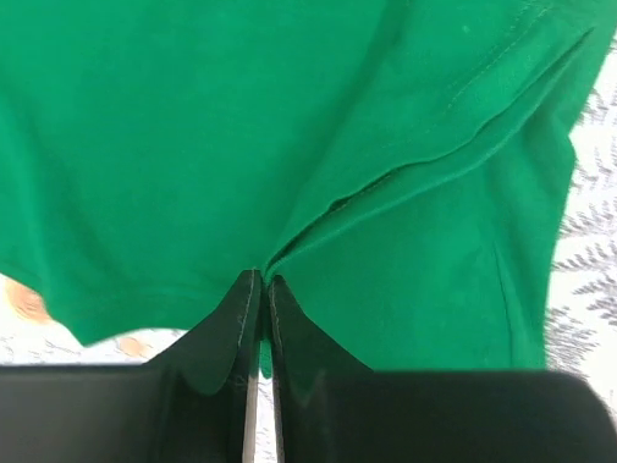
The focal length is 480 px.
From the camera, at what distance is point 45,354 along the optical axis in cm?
28.3

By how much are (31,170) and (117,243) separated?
59mm

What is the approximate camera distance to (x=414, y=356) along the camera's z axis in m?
0.239

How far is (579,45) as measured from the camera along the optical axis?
0.202m

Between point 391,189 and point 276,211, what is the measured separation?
0.061 metres

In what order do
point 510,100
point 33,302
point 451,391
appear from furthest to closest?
point 33,302 > point 510,100 > point 451,391

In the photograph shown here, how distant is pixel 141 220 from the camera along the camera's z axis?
248 mm

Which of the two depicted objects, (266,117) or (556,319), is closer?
(266,117)

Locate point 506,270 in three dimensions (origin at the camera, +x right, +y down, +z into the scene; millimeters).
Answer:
(91, 18, 230)

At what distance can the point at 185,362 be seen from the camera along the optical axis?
79 mm

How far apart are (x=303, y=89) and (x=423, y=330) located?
5.02 inches

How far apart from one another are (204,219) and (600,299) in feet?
0.677

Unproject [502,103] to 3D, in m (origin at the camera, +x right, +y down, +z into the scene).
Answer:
(0.080, -0.053, 0.205)

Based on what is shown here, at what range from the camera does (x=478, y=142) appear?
209 millimetres

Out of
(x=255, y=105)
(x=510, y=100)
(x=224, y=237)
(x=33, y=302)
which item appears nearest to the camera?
(x=510, y=100)

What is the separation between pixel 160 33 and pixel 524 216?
187 millimetres

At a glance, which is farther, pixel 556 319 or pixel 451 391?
pixel 556 319

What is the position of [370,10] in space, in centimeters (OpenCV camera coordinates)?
(2.7, -9.7, 21.2)

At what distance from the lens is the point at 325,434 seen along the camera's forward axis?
3.3 centimetres

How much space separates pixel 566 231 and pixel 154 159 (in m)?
0.207

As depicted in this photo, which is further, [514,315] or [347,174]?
[514,315]

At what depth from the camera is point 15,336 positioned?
0.916 feet

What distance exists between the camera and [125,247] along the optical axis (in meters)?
0.253
